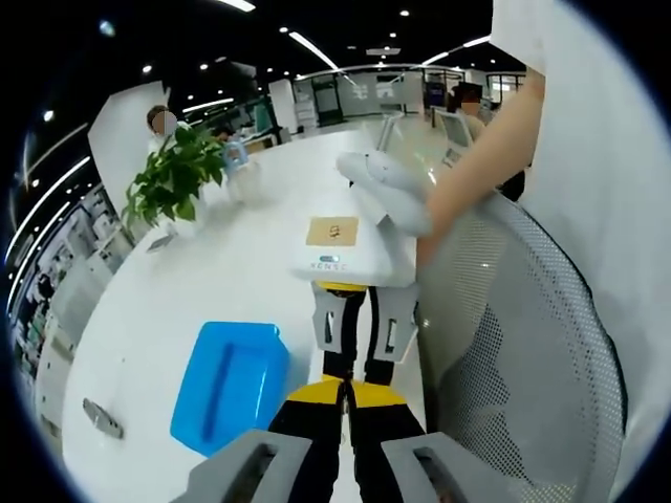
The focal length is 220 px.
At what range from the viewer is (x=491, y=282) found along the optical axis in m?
0.217

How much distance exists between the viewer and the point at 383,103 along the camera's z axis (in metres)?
4.268

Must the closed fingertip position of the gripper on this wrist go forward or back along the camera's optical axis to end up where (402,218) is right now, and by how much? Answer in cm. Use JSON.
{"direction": "back", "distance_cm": 2.2}

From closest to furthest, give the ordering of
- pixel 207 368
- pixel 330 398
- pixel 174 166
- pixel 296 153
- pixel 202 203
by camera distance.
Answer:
1. pixel 330 398
2. pixel 207 368
3. pixel 174 166
4. pixel 202 203
5. pixel 296 153

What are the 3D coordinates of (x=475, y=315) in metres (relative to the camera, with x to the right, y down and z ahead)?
(0.156, 0.052, 0.233)

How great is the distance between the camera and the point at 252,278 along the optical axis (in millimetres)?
381

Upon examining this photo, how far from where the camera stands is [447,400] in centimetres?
21.2

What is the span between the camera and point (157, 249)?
0.585 metres

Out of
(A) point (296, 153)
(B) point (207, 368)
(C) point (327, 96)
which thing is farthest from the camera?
(C) point (327, 96)

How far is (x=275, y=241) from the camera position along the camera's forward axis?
17.74 inches

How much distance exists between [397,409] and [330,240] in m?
0.080

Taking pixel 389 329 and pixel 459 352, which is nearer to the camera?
pixel 389 329

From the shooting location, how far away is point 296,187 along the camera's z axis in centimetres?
66.1

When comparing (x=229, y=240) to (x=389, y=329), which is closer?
(x=389, y=329)

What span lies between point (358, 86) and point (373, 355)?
19.537 feet

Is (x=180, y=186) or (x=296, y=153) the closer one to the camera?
(x=180, y=186)

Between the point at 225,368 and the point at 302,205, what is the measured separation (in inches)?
16.91

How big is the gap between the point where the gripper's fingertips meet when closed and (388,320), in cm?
5.6

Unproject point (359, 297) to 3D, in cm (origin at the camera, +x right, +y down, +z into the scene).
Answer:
(1.0, 2.0, 17.8)

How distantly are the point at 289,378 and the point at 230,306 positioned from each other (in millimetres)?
179

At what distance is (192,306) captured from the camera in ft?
1.161

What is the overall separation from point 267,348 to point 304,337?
52 millimetres

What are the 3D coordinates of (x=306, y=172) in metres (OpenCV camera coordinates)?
(-0.150, -0.375, 0.754)

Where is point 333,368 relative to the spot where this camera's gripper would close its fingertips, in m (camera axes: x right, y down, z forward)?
(-0.014, 0.021, 0.057)

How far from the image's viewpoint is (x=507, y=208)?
181 millimetres

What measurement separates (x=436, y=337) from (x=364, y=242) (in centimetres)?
22.3

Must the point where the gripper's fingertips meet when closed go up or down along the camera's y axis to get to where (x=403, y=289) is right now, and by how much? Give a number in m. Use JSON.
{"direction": "up", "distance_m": 0.047}
